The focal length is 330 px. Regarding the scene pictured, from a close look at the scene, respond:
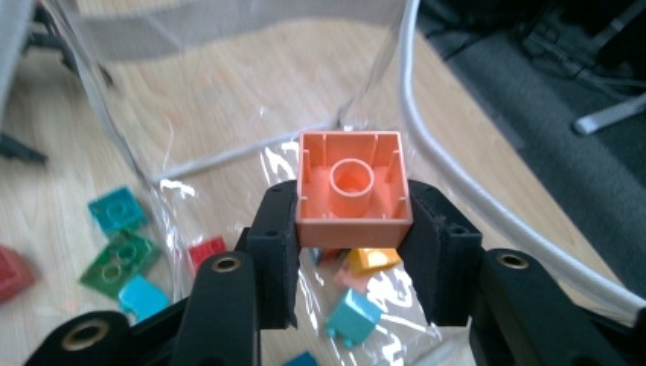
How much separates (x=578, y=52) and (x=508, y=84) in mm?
529

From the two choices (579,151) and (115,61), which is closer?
(115,61)

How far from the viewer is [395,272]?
0.992 feet

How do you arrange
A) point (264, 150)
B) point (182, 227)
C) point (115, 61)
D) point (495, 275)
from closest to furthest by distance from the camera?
point (495, 275) → point (115, 61) → point (182, 227) → point (264, 150)

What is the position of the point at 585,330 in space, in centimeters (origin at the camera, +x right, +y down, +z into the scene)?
(4.0, 2.3, 5.1)

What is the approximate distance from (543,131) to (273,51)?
53.59 inches

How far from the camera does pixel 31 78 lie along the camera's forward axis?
0.32 m

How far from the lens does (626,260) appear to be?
1147 mm

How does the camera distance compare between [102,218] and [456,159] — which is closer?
[102,218]

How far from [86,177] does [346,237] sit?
0.29 meters

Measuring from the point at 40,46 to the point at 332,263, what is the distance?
1.042 feet

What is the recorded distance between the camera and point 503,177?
14.74 inches

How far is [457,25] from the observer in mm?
1527

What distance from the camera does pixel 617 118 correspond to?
4.667 feet

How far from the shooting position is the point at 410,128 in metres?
0.11

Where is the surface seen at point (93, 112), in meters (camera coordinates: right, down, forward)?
(-0.222, -0.069, 0.319)

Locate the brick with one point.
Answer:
(351, 189)

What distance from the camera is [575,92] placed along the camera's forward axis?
1.50 m
